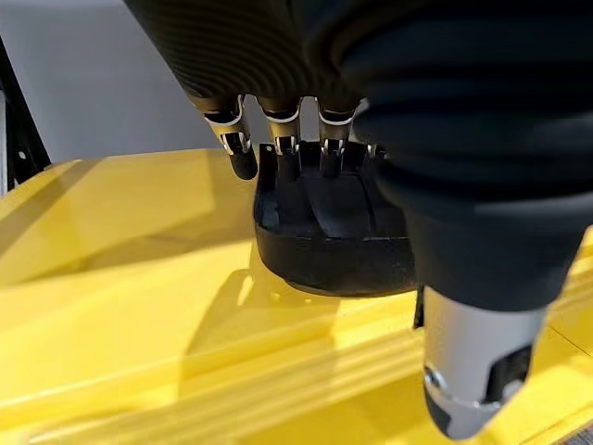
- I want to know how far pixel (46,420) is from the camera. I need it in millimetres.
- Around 104 millimetres.
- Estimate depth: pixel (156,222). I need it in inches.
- Maybe 10.1 inches.
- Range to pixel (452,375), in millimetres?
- 72 millimetres, roughly.
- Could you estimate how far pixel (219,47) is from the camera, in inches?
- The depth is 3.0 inches.
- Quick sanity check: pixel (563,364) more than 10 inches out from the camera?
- yes
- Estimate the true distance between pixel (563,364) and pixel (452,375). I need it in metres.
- It comes to 0.671 metres.
